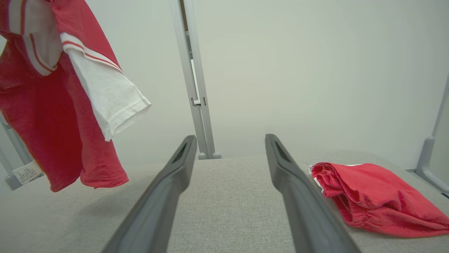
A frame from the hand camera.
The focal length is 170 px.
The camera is 0.23 m above the table.
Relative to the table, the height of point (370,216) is 0.03 m.
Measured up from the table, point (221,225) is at 0.00 m.
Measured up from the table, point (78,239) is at 0.00 m.
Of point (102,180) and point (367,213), point (367,213) is lower.
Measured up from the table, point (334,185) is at 0.05 m.
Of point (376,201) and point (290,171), point (376,201) is lower.
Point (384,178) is 0.02 m above the table.
